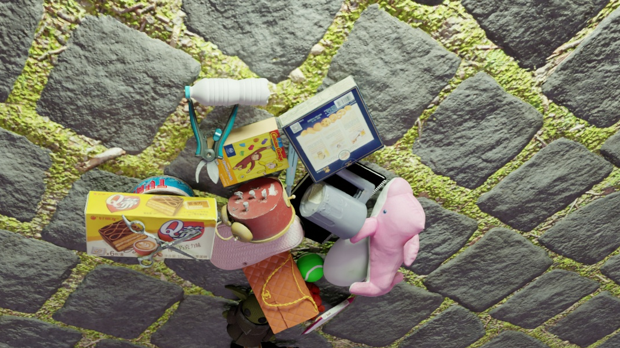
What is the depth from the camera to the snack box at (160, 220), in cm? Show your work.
Edges: (85, 224), (215, 233)
Real span parallel to the image plane ≈ 23.8 cm
Span in the image = √((215 − 85)² + (233 − 224)²) = 130 px
Focal length ≈ 530 px
Distance from the camera = focal length × real span / span in the image = 530 × 23.8 / 130 = 97.0 cm
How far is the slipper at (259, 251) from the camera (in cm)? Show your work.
Edges: (213, 247), (303, 238)
Real span parallel to the image plane ≈ 18.6 cm
Span in the image = √((303 − 213)² + (247 − 238)²) = 90 px
Distance from the camera = focal length × real span / span in the image = 530 × 18.6 / 90 = 109.5 cm
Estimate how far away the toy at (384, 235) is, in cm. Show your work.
Edges: (415, 197), (353, 294)
Real span parallel to the image plane ≈ 23.4 cm
Span in the image = √((415 − 353)² + (294 − 197)²) = 115 px
Distance from the camera = focal length × real span / span in the image = 530 × 23.4 / 115 = 107.8 cm
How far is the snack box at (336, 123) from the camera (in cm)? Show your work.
Edges: (291, 146), (366, 105)
Real span parallel to the image plane ≈ 15.1 cm
Span in the image = √((366 − 291)² + (146 − 105)²) = 85 px
Distance from the camera = focal length × real span / span in the image = 530 × 15.1 / 85 = 94.2 cm
